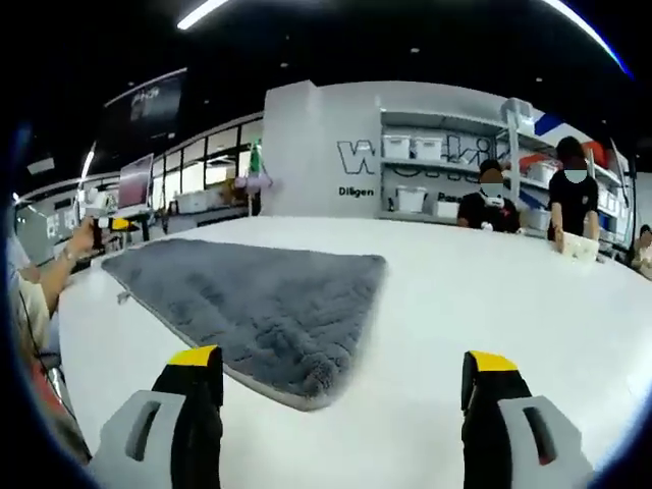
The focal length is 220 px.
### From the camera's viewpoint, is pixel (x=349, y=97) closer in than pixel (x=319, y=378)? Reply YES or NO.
NO

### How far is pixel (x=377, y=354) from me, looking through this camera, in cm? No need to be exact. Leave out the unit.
16

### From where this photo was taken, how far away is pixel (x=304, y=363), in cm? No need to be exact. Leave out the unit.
14

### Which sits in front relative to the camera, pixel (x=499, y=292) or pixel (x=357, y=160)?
pixel (x=499, y=292)

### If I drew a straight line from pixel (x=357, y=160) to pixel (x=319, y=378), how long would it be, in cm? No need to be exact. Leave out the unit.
283

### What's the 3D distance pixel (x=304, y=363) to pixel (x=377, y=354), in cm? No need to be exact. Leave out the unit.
6

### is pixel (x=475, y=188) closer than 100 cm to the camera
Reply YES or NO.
NO

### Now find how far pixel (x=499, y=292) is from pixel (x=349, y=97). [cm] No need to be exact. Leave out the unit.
307

